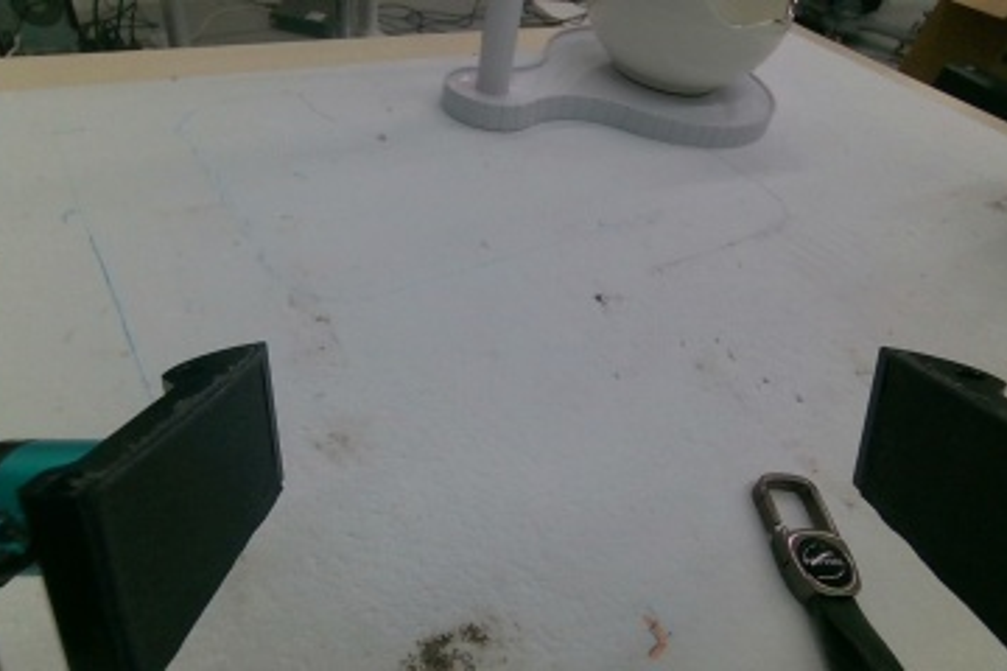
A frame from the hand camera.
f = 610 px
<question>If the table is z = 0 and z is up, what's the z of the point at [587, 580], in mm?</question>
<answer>approx. 0 mm</answer>
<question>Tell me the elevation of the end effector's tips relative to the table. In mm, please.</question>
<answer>approx. 80 mm</answer>
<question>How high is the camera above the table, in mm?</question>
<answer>approx. 162 mm</answer>
